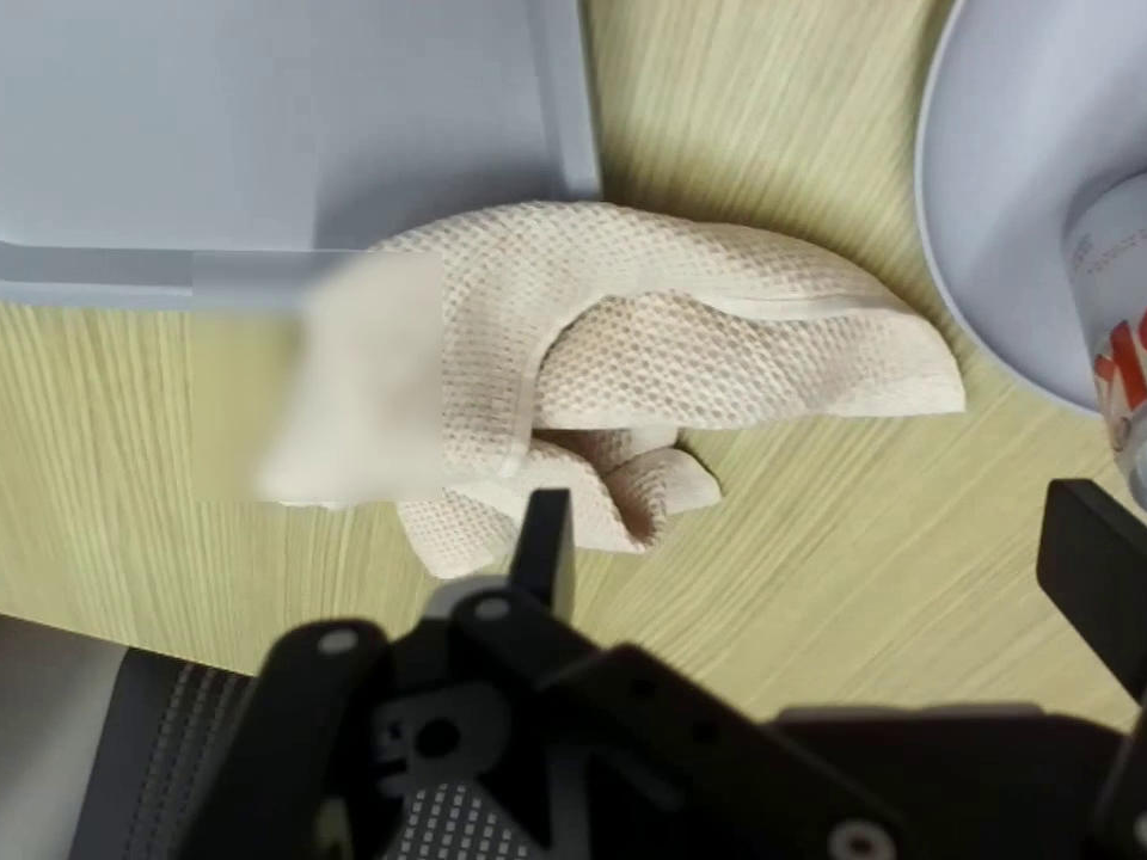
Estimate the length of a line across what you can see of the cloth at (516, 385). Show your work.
Real span ≈ 24.5 cm
Edges: (285, 416), (936, 331)
Span in the image = √((936 − 285)² + (416 − 331)²) = 657 px
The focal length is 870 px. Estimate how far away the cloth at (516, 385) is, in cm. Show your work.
Distance from the camera = focal length × real span / span in the image = 870 × 24.5 / 657 = 32.4 cm
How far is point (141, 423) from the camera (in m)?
0.448
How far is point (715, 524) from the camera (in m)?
0.447
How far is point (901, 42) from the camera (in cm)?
26.3
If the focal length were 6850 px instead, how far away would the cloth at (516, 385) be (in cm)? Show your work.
Distance from the camera = focal length × real span / span in the image = 6850 × 24.5 / 657 = 255.4 cm
